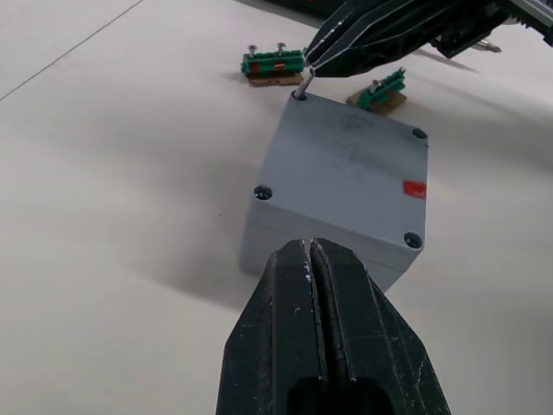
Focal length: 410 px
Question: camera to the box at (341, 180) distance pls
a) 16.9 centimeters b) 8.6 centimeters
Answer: a

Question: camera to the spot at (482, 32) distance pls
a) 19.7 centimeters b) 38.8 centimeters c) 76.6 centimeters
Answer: a

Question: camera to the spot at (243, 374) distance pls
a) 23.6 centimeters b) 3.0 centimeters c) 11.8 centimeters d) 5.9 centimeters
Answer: d

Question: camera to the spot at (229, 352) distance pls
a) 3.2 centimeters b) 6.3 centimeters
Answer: b

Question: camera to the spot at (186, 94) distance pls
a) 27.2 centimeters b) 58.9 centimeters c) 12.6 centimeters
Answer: a

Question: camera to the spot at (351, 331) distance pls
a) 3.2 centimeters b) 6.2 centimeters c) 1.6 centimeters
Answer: b

